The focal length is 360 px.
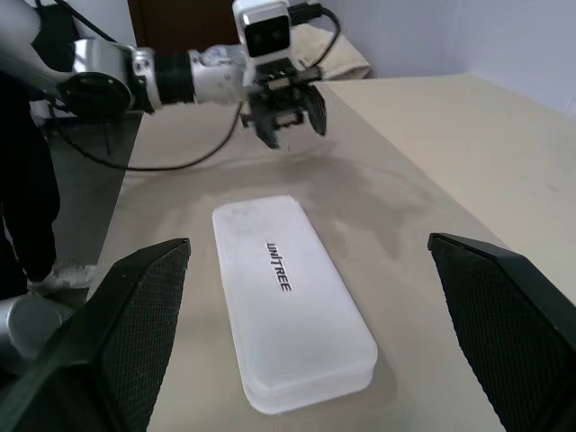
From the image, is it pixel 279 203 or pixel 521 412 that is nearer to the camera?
pixel 521 412

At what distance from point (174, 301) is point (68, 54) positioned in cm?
34.0

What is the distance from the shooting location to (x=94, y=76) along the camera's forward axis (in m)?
0.324

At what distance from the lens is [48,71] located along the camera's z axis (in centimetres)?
32.2

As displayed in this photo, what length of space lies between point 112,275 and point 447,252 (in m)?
0.081

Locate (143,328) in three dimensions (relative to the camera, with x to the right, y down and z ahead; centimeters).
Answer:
(-2.8, 2.2, 7.0)

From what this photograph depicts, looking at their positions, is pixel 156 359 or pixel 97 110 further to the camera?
pixel 97 110

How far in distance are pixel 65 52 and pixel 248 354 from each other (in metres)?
0.316

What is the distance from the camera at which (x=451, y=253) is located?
0.301 ft

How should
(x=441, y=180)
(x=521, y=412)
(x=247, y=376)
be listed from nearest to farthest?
(x=521, y=412), (x=247, y=376), (x=441, y=180)

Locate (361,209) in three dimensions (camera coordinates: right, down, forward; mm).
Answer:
(81, -7, 371)

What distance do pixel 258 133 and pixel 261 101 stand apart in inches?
1.23

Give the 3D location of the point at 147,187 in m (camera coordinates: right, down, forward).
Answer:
(-0.152, -0.032, 0.395)

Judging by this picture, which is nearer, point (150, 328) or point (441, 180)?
point (150, 328)

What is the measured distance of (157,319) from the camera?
0.252 feet

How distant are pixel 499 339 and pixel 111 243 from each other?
1.055 feet

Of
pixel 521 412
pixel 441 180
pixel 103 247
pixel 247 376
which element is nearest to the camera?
pixel 521 412

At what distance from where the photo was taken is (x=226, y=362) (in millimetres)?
233

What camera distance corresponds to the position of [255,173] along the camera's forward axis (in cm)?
42.1

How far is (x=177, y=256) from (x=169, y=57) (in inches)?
13.63

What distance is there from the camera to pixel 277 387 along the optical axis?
0.649 ft

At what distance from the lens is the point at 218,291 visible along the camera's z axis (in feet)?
0.928

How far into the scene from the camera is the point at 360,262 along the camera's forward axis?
0.306 metres
